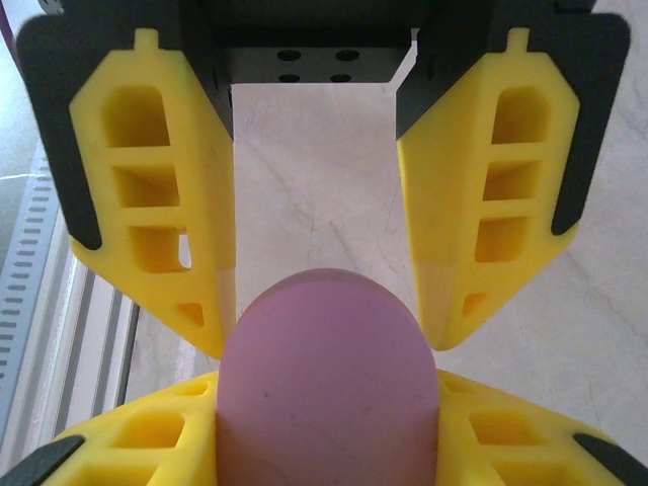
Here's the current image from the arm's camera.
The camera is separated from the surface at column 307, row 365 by 6.8 cm.
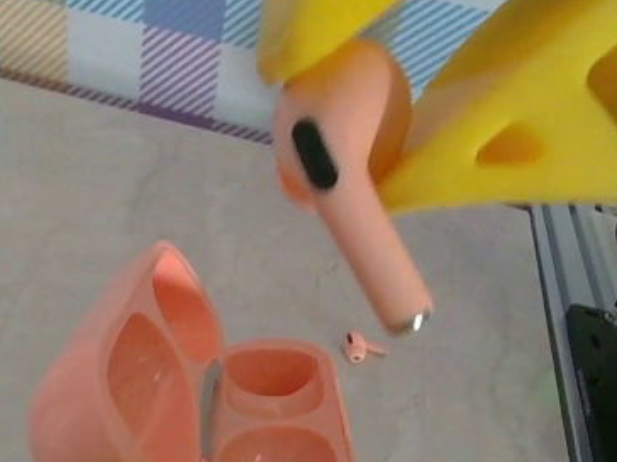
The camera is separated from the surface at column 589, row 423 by 43.8 cm.
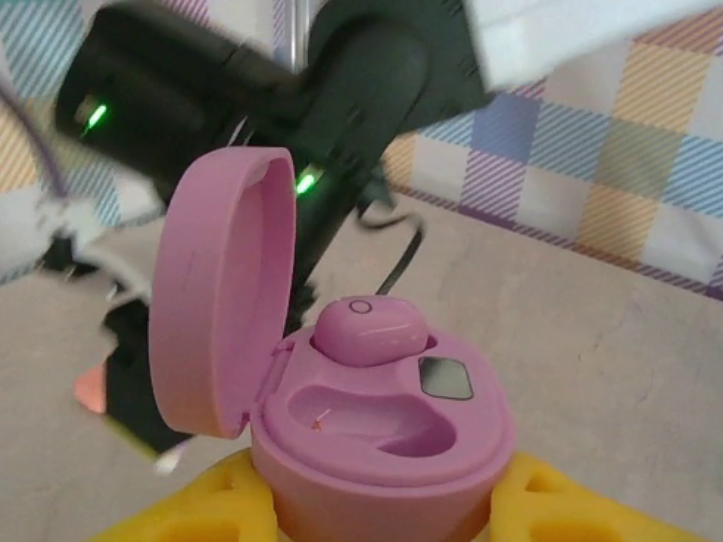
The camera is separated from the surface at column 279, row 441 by 7.6 cm.
